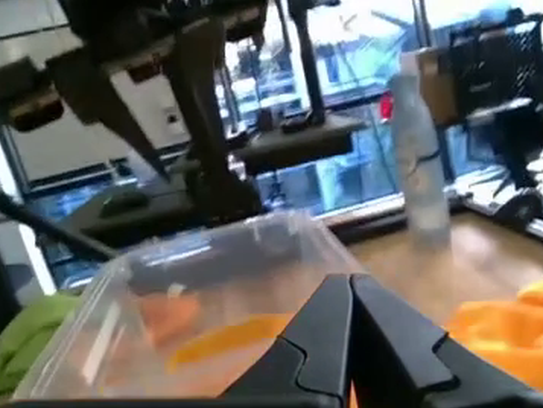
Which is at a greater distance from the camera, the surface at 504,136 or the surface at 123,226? Between the surface at 504,136 and the surface at 123,226, the object deeper in the scene is the surface at 504,136.
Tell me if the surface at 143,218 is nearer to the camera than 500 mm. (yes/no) no
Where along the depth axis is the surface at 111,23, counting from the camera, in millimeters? The surface at 111,23 appears at a camera distance of 298 mm.
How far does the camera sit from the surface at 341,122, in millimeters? The scene depth at the surface at 341,122 is 1191 mm.
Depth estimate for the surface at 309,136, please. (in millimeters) The camera is separated from the surface at 309,136 by 1151 mm.
